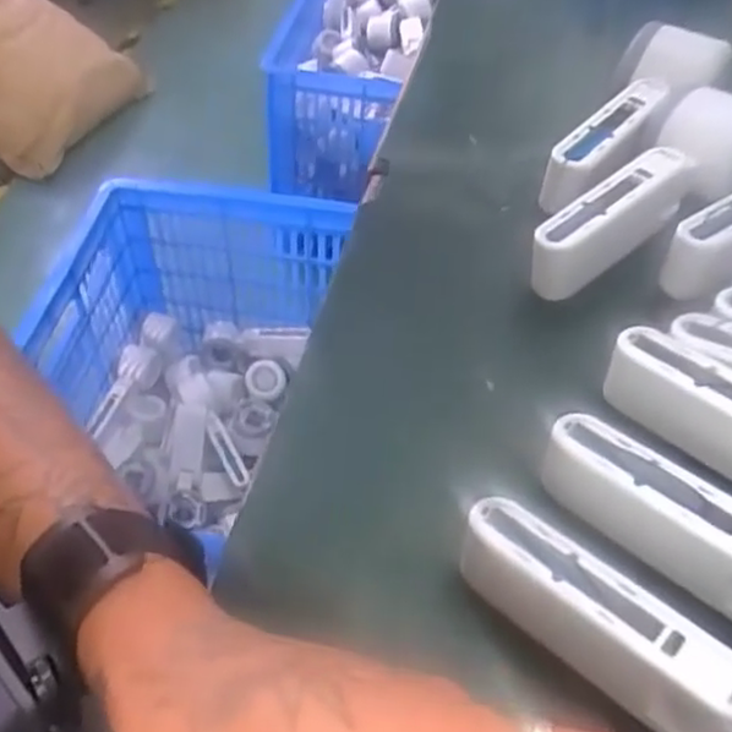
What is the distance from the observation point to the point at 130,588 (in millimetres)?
250

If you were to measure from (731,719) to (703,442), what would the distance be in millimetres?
127

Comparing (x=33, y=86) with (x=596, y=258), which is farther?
(x=33, y=86)

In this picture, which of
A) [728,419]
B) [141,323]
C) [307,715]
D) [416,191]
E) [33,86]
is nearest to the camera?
[307,715]

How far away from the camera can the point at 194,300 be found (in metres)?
1.116

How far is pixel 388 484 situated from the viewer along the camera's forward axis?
0.373m

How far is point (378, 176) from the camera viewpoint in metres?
0.488

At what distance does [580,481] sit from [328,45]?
3.507 feet

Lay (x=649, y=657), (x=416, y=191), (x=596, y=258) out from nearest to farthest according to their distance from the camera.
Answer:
(x=649, y=657), (x=596, y=258), (x=416, y=191)

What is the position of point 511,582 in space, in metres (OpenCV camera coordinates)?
(0.052, 0.079, 0.312)

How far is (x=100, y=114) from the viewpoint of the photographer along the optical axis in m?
1.540

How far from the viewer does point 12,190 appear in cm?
149.7

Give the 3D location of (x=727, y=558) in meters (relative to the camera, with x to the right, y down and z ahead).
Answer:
(0.128, 0.068, 0.311)

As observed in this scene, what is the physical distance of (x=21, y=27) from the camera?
1.389 m

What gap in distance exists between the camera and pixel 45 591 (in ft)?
0.824

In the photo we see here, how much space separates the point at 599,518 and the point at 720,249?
0.151 metres

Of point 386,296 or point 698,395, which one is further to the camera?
point 386,296

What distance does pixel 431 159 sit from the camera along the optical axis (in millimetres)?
495

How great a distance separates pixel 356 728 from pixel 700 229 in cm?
30.6

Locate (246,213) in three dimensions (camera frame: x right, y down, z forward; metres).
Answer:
(-0.152, -0.192, 0.955)

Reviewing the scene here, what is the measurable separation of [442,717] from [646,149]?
34.6 cm

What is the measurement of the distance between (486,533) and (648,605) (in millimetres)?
57

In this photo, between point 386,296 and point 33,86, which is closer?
point 386,296
